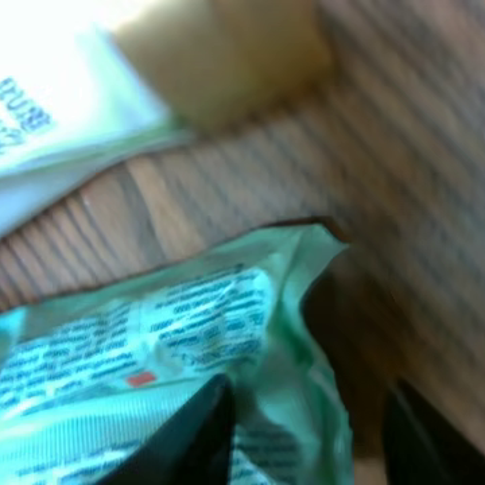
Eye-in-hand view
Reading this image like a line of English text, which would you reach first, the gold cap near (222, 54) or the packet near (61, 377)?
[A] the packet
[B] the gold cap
A
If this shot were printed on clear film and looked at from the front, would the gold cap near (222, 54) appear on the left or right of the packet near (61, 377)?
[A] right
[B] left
A
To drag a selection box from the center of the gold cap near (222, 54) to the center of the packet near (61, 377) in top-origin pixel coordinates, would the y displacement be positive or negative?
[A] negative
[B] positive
B
